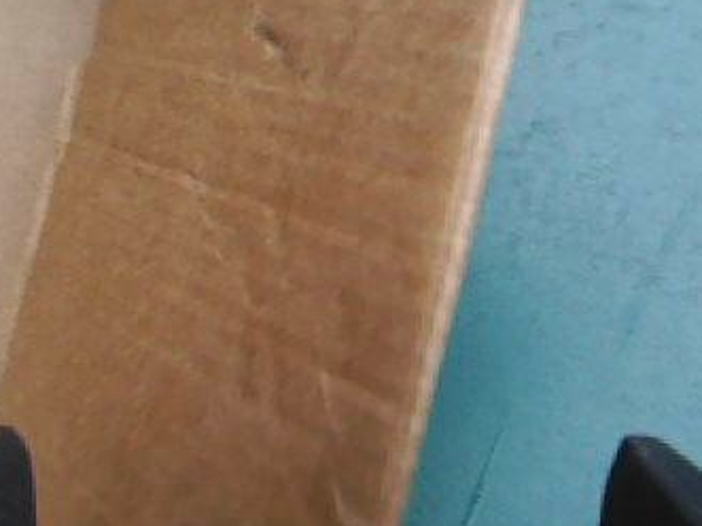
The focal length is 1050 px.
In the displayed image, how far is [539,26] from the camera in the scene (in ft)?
0.74

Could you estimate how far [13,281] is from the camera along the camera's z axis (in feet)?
0.75

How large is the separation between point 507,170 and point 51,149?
0.327 feet

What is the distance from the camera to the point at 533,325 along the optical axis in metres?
0.23

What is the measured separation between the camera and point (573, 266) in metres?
0.23

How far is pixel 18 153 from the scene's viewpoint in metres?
0.23

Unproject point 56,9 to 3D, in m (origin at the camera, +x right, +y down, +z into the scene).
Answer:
(-0.065, -0.056, 0.227)

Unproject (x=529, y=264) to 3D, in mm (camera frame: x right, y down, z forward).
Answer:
(38, 0, 229)

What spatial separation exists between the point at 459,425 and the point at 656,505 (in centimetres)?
12.4

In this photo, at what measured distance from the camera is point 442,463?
23.0 centimetres

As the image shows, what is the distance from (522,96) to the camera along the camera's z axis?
0.746ft

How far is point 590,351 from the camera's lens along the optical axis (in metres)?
0.23

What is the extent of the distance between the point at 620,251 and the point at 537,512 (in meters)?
0.06

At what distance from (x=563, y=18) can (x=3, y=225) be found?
0.13m

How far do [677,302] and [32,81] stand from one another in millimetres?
148

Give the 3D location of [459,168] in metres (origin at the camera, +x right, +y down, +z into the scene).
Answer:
(0.012, -0.010, 0.115)

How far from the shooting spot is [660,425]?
0.752 ft
